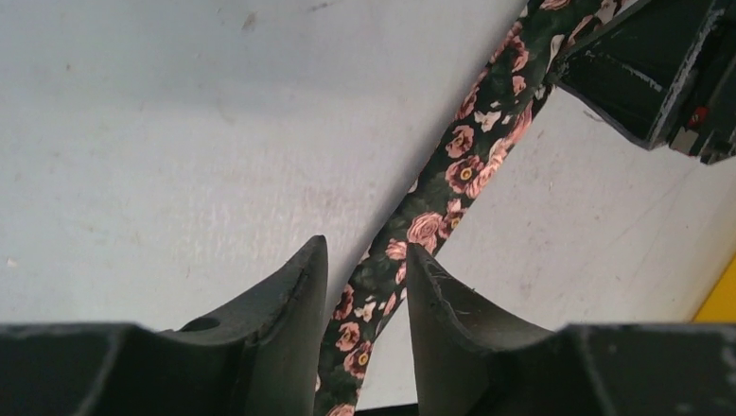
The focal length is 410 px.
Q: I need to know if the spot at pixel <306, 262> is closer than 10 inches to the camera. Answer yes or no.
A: Yes.
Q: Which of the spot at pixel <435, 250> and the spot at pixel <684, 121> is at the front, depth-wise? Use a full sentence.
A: Between the spot at pixel <435, 250> and the spot at pixel <684, 121>, the one that comes first in depth is the spot at pixel <684, 121>.
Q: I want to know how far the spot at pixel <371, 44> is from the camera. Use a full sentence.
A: The depth at the spot at pixel <371, 44> is 7.6 inches.
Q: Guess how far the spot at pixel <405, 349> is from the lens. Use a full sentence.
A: Relative to the camera, the spot at pixel <405, 349> sits at a depth of 11.4 inches.
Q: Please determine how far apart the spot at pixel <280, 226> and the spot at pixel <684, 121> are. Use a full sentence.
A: The spot at pixel <280, 226> and the spot at pixel <684, 121> are 7.4 inches apart.
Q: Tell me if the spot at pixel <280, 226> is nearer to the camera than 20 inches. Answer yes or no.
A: Yes.
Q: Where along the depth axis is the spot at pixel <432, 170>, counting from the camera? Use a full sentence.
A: From the viewpoint of this photo, the spot at pixel <432, 170> is 8.8 inches away.
